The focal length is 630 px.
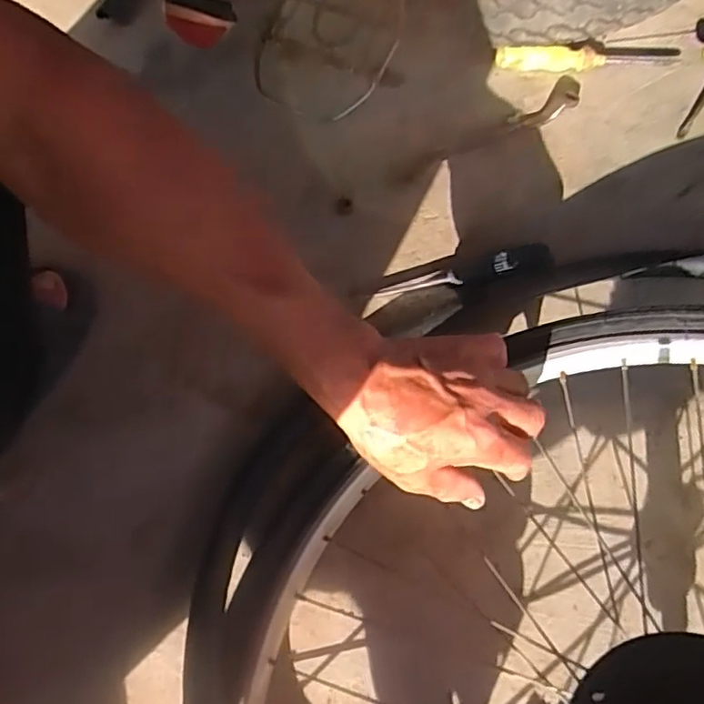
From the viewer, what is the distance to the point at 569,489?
498 mm

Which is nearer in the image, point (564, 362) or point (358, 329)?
point (358, 329)

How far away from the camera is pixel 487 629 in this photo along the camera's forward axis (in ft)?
1.46

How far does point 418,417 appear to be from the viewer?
1.210 feet

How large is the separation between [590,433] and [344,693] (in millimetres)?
278

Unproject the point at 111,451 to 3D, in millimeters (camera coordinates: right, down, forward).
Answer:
(-209, 87, 547)

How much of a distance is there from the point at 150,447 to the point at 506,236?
0.39m

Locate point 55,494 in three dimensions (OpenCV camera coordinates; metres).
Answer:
(-0.253, 0.121, 0.536)

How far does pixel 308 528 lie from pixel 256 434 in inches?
3.86

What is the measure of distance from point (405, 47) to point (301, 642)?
0.62 m

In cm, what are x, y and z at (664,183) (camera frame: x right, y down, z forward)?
(32.1, -17.3, 64.7)

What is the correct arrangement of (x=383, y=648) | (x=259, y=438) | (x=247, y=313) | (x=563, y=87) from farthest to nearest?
1. (x=563, y=87)
2. (x=259, y=438)
3. (x=383, y=648)
4. (x=247, y=313)

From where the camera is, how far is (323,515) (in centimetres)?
47.9

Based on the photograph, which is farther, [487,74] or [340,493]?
[487,74]

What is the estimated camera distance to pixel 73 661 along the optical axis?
0.47m

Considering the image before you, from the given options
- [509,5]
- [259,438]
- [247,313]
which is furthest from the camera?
[509,5]

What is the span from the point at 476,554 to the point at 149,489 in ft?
0.90

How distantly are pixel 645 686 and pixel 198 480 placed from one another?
0.35 meters

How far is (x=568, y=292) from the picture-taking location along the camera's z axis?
588 millimetres

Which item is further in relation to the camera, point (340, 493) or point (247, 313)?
point (340, 493)

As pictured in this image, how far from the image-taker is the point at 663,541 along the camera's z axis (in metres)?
0.47

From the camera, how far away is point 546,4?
62.3 centimetres

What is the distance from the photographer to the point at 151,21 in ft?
2.69
